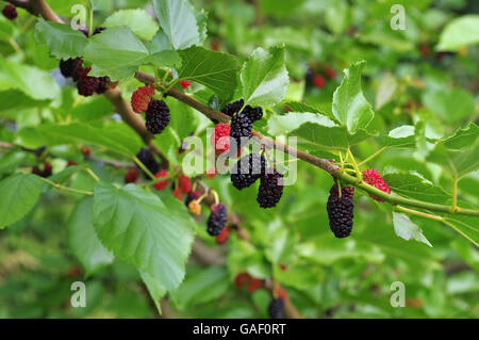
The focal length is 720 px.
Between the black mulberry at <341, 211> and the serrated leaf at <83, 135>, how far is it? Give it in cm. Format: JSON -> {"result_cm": 18.2}
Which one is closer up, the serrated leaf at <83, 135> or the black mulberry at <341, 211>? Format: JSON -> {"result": "black mulberry"}
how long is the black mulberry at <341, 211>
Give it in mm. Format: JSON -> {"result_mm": 23}
